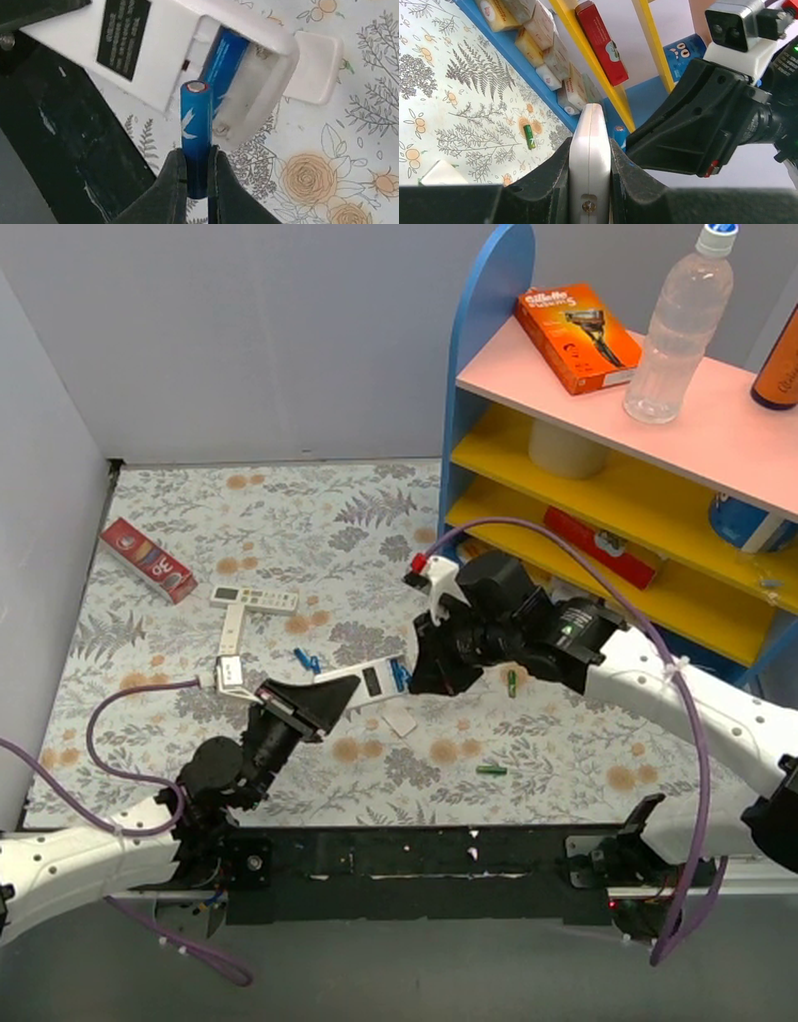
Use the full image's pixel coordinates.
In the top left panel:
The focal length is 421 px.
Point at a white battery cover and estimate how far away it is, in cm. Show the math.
Position in the image: (316, 67)
Edges: (307, 103), (321, 35)
Apparent size = sqrt((321 - 307)**2 + (103 - 35)**2) = 69 px
Actual size ~ 4.9 cm
Distance = focal length * actual size / apparent size = 421 * 4.9 / 69 = 29.9 cm
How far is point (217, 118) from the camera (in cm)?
15.7
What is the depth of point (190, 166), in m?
0.138
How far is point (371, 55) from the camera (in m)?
0.287
